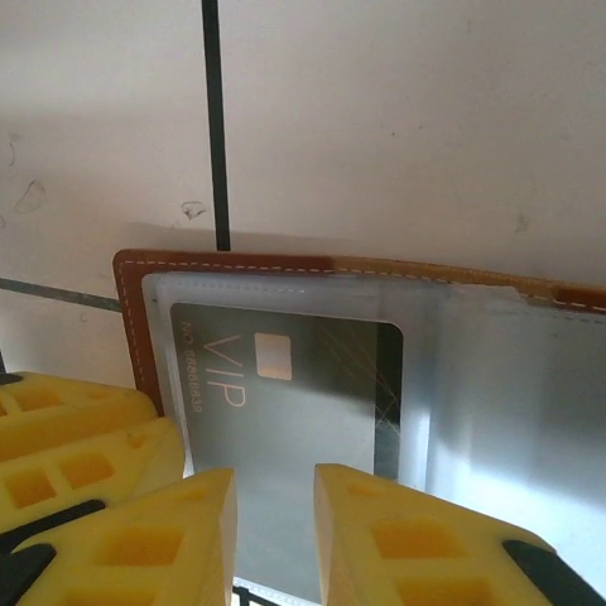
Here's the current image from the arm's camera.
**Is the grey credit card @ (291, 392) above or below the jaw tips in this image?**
Above.

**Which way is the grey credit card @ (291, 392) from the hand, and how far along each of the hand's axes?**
0.2 in right, then 0.3 in up, then 0.9 in forward.

